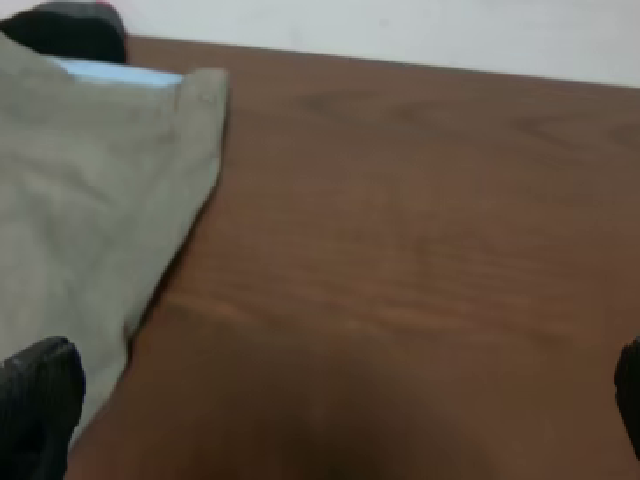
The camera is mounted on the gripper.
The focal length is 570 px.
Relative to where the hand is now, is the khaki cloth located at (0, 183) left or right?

Left

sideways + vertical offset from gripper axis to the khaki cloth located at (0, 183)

Left 0.209 m; down 0.085 m

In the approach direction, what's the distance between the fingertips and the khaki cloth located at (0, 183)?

0.225 m

